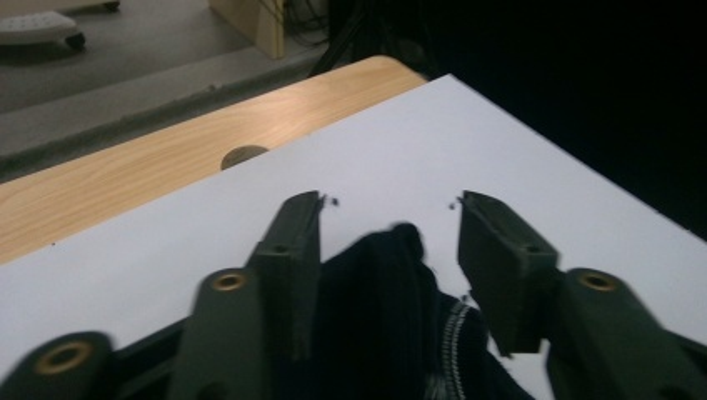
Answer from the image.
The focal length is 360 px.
[request] Distance of the spot at (442, 252) from the lens? (Unit: meters) Reply in plain English.
[reply] It's 0.262 meters away.
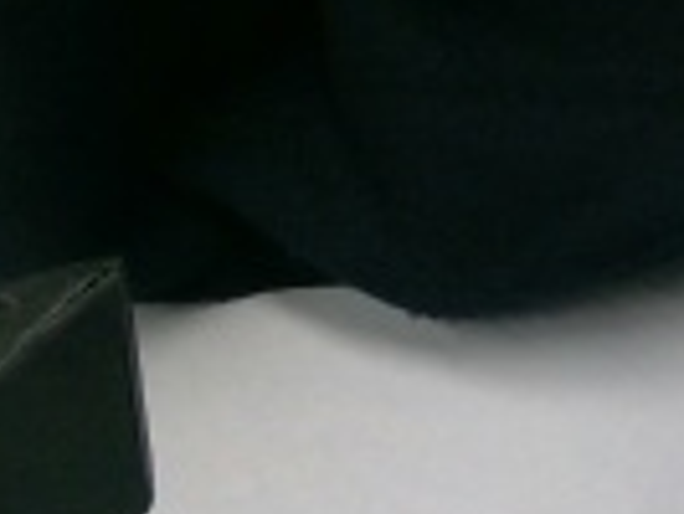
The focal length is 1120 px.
[request] Distance of the spot at (588, 429) from the lens? (Unit: meters) Reply in plain English.
[reply] It's 0.200 meters away.
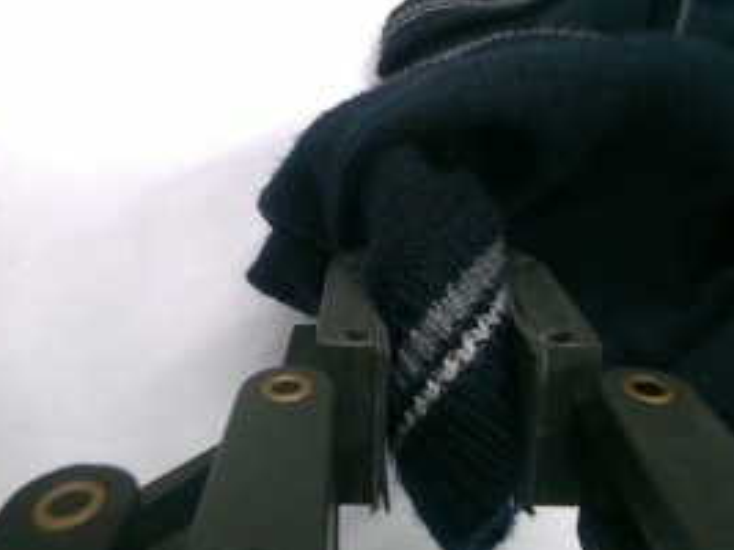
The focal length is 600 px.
[request] Distance of the striped cuff located at (452, 345) from the lens? (Unit: meters) Reply in plain English.
[reply] It's 0.084 meters away.
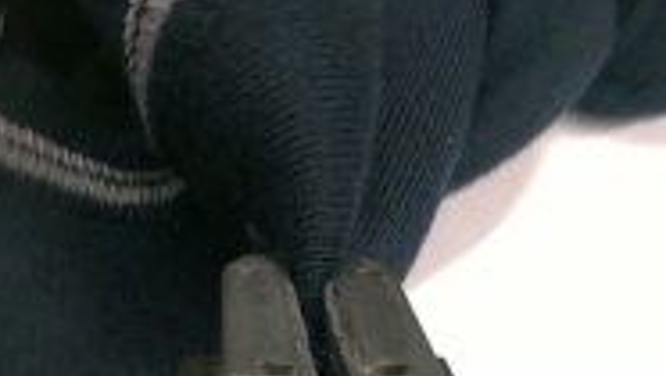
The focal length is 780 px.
[request] Distance of the grey-striped cuff located at (62, 166) from the lens? (Unit: meters) Reply in plain English.
[reply] It's 0.159 meters away.
